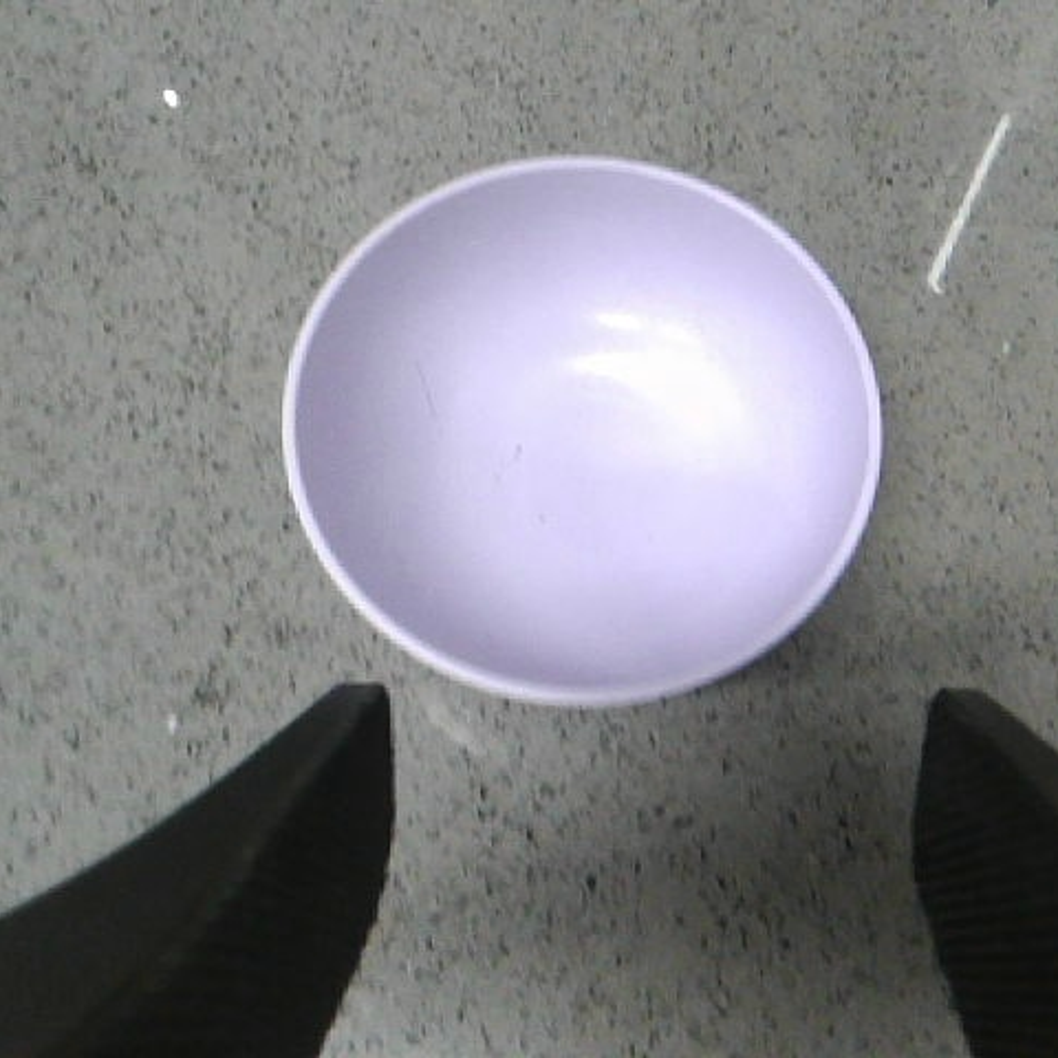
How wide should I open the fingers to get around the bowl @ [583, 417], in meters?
That'd be about 0.132 m.

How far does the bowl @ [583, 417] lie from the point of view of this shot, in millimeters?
295 mm or so.

